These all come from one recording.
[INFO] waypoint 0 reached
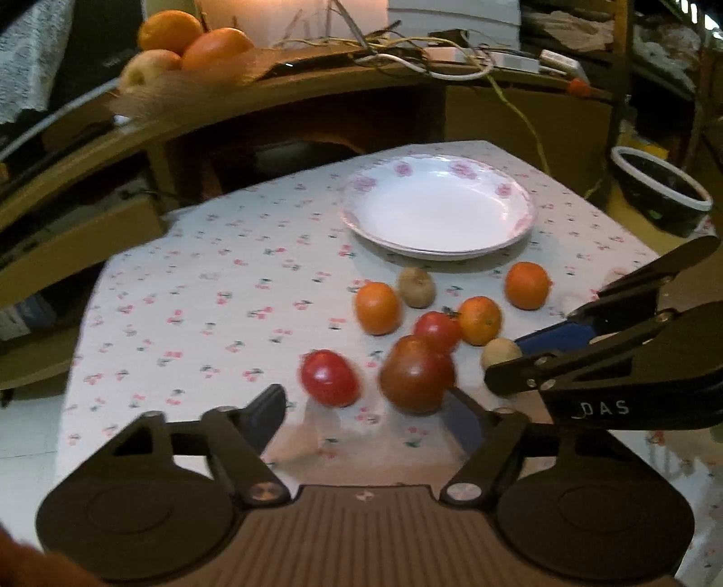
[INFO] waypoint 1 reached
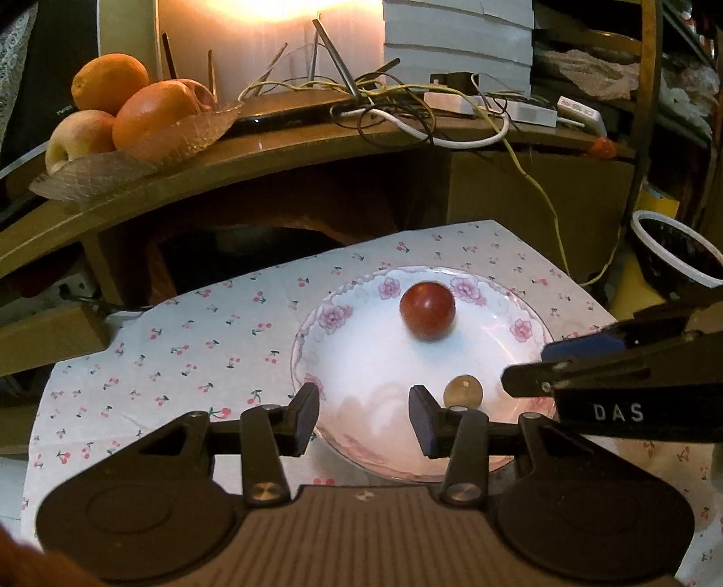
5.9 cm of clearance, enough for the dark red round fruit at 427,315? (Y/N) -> Y
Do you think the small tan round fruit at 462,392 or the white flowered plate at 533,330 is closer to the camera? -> In the comparison between the small tan round fruit at 462,392 and the white flowered plate at 533,330, the closer to the camera is the small tan round fruit.
